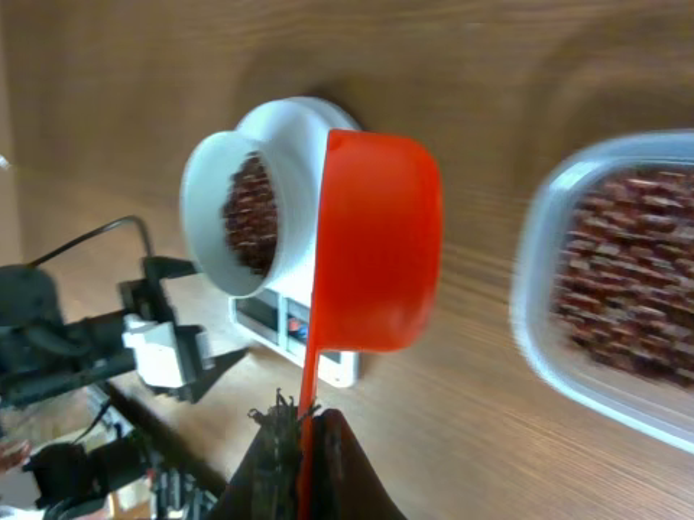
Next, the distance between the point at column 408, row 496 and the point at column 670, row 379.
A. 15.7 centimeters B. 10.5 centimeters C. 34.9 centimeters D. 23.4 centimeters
D
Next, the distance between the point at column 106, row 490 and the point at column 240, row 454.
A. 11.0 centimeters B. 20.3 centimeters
B
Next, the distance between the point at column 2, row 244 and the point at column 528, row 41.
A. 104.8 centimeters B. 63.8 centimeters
A
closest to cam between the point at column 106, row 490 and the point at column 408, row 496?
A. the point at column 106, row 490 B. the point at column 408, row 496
B
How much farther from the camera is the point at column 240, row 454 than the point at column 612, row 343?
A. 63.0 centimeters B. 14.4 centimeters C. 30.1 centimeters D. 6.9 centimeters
C
